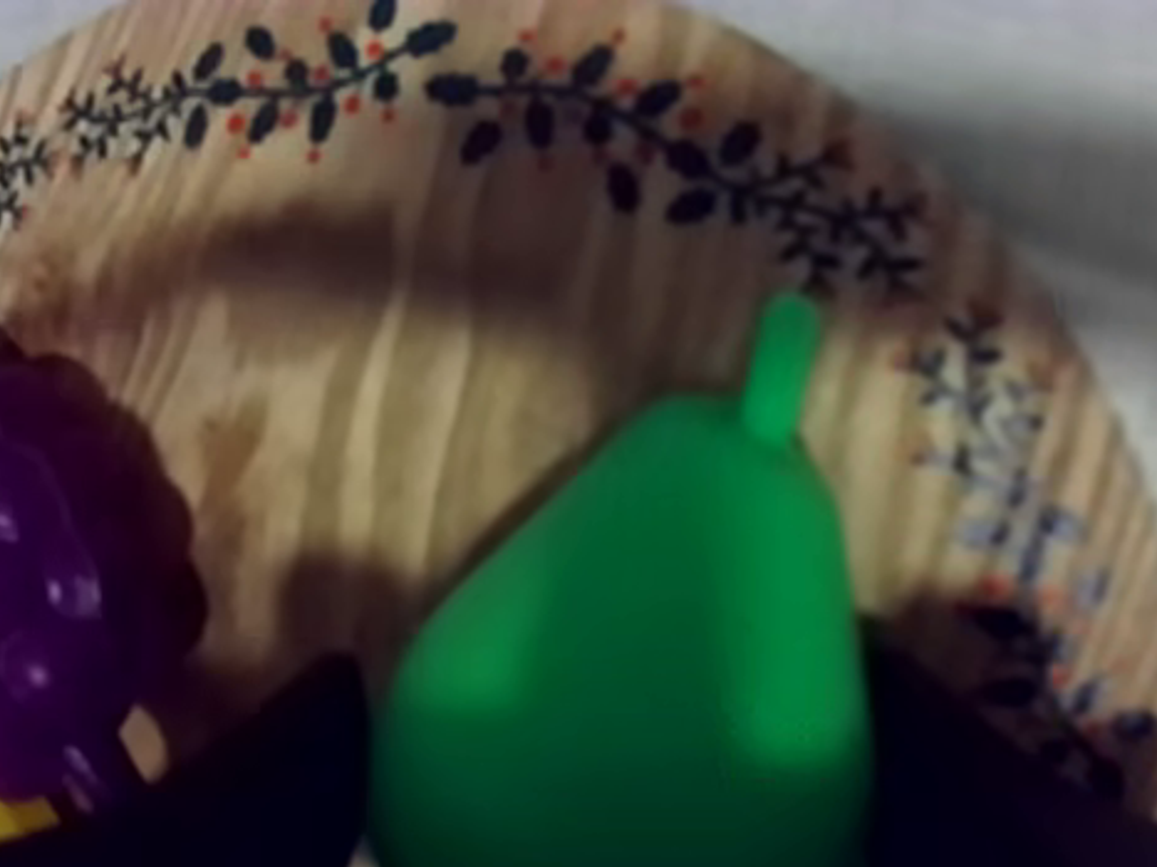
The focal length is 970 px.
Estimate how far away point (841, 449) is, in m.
0.13
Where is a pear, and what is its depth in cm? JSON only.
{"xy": [620, 781], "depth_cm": 9.5}
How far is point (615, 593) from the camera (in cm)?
9.7
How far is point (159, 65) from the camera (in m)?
0.14
